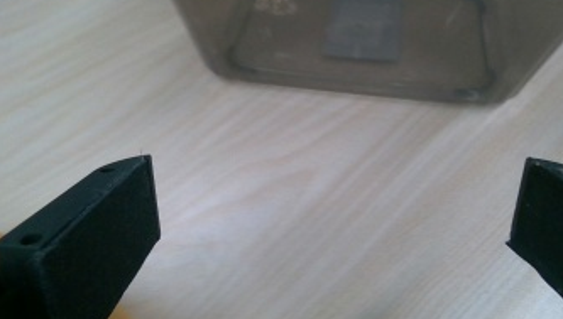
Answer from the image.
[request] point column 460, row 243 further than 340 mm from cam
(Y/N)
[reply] N
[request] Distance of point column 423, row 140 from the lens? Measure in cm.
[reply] around 20.3 cm
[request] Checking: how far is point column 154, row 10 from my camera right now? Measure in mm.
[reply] around 290 mm
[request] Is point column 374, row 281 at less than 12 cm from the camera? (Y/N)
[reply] N
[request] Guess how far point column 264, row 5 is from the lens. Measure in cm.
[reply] around 27.5 cm
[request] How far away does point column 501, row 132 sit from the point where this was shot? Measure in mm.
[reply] around 201 mm
